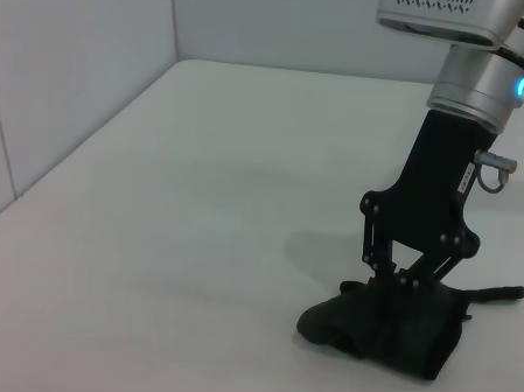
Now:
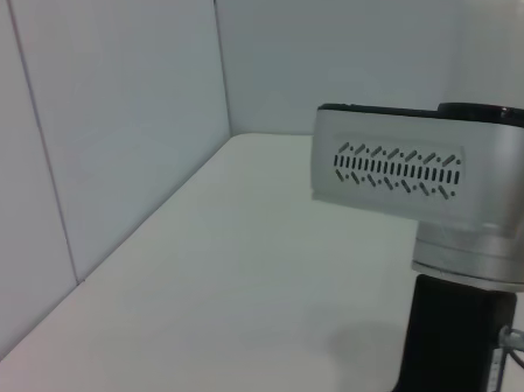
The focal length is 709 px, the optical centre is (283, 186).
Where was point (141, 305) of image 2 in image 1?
[80, 222]
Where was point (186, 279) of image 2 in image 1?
[126, 199]
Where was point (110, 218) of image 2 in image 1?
[50, 135]
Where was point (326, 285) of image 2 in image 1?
[263, 212]
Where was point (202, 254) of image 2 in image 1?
[143, 177]
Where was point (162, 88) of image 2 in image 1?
[109, 5]
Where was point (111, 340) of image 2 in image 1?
[49, 254]
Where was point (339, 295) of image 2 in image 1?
[274, 223]
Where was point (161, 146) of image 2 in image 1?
[105, 65]
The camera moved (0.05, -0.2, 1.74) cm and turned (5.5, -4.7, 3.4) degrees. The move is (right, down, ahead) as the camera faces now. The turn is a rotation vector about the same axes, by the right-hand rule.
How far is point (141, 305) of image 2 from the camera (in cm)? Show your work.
Match in image 1: (80, 222)
Lens distortion: small
Corrected for the turn = (80, 222) rotated by (-5.5, 4.7, -3.4) degrees = (144, 300)
Shift in y = 300 - 305 = -5 px, too small to triangulate
Estimated depth ~ 63.8 cm
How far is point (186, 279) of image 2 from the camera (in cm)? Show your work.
Match in image 1: (126, 199)
Lens distortion: small
Corrected for the turn = (126, 199) rotated by (-5.5, 4.7, -3.4) degrees = (188, 274)
Shift in y = 274 - 279 = -5 px, too small to triangulate
Estimated depth ~ 67.1 cm
